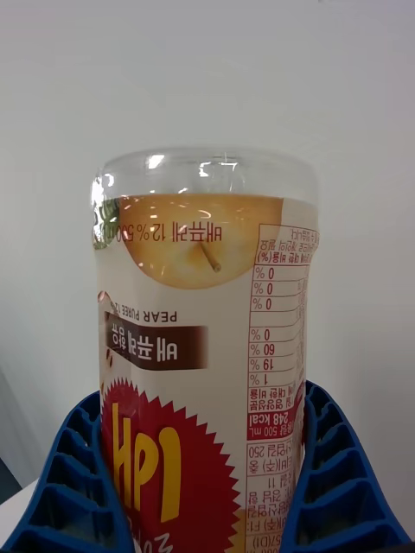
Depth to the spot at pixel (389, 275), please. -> I'd say 24.7 cm.
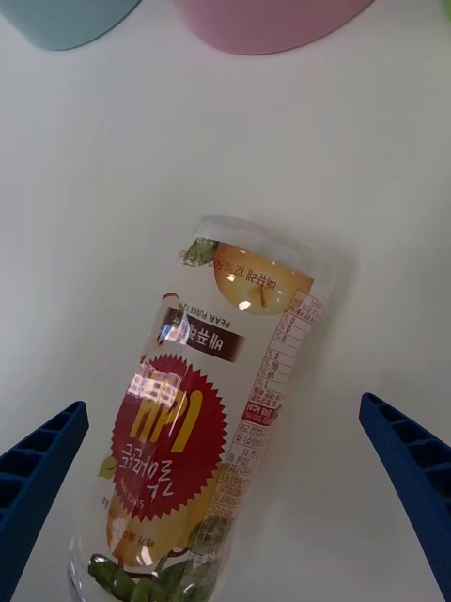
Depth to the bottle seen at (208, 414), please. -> I'd say 13.2 cm.
